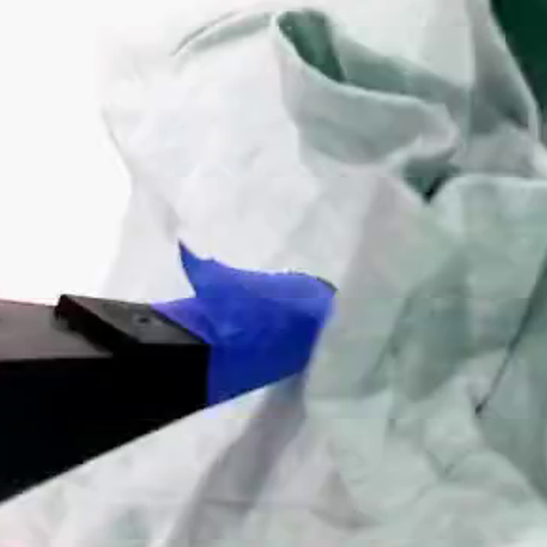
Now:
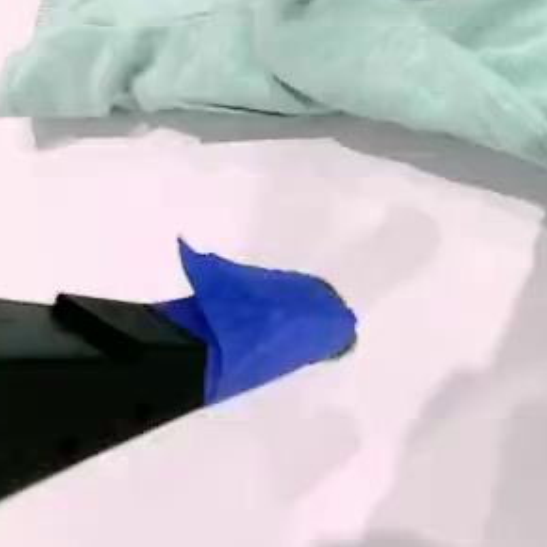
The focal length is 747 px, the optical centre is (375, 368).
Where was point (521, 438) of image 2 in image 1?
out of view
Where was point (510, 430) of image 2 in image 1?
out of view
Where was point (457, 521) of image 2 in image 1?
out of view
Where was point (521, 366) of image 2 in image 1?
out of view
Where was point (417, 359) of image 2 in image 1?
out of view
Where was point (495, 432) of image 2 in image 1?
out of view
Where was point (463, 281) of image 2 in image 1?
out of view
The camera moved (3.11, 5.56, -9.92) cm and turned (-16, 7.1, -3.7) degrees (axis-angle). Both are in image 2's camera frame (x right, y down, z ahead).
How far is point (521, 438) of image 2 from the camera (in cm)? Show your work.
Match in image 1: out of view, so can't triangulate
Depth ≈ 15.5 cm
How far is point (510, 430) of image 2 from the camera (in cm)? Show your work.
Match in image 1: out of view, so can't triangulate
Depth ≈ 15.7 cm
